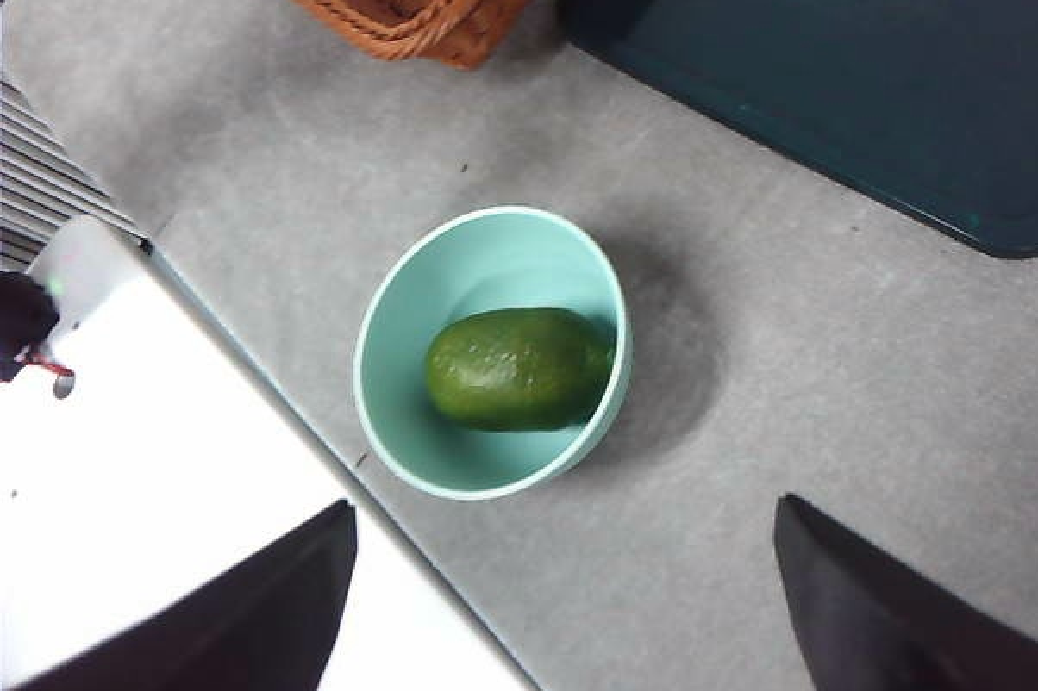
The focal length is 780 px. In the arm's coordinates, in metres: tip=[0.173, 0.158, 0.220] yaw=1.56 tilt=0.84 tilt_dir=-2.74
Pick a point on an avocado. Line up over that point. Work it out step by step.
Avocado: pixel (518, 371)
Where the gripper would land: (779, 593)
Offset right in the image ≈ -0.083 m
Offset up in the image ≈ 0.080 m
Image right, in the arm's axes = (cos(yaw), sin(yaw)) = (cos(1.56), sin(1.56)) = (0.011, 1.000)
Image up, in the arm's axes = (-sin(yaw), cos(yaw)) = (-1.000, 0.011)
Move = offset right * image right + offset up * image up = -0.083 * (0.011, 1.000) + 0.080 * (-1.000, 0.011) = (-0.081, -0.082) m
Target = tip + move = (0.173, 0.158) + (-0.081, -0.082) = (0.092, 0.076) m
Length of the move = sqrt((-0.081)^2 + (-0.082)^2) = 0.115 m
Lined up to begin with (within 0.02 m)? 0.115 >= 0.02, so no
